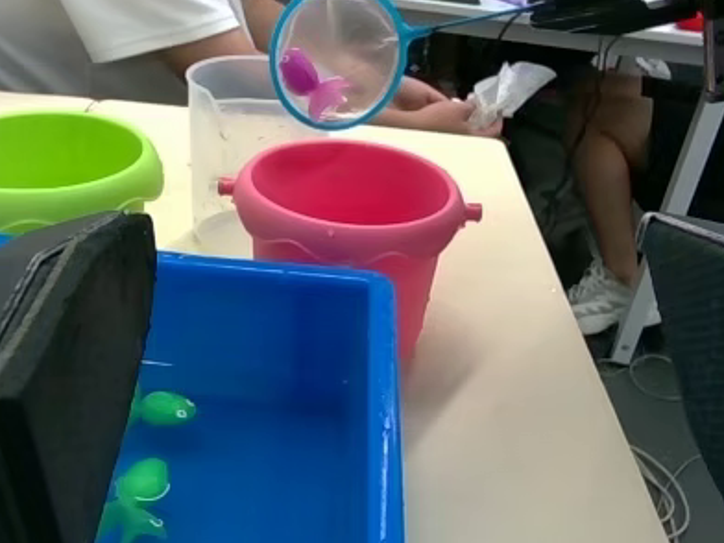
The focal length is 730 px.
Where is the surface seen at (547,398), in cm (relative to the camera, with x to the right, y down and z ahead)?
(9.5, 6.5, 37.2)

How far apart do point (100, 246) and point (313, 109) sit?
0.33 metres

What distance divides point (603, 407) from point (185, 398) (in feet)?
0.68

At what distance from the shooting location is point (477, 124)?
0.89 metres

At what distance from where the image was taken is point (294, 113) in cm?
39.4

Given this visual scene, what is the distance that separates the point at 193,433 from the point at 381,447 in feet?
0.36

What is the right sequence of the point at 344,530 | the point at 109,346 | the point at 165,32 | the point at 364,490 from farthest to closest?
the point at 165,32 > the point at 344,530 > the point at 364,490 > the point at 109,346

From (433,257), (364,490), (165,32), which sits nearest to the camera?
(364,490)

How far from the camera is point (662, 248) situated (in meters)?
0.10

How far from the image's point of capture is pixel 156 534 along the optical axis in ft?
0.82

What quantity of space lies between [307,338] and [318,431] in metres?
0.04

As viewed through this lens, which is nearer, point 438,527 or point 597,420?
point 438,527

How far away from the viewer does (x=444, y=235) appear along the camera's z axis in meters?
0.34

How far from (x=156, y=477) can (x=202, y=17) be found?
2.133ft

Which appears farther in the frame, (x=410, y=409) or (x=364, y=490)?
(x=410, y=409)

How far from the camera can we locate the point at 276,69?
390mm

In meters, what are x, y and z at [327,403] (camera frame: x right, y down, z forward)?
(-0.015, 0.058, 0.317)

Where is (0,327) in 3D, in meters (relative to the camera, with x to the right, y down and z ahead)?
(-0.032, 0.005, 0.062)

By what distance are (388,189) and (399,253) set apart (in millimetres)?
73

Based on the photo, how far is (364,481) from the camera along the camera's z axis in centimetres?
21.7

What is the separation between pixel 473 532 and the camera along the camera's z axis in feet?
0.95

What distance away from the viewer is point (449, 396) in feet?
1.20

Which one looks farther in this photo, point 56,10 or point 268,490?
point 56,10
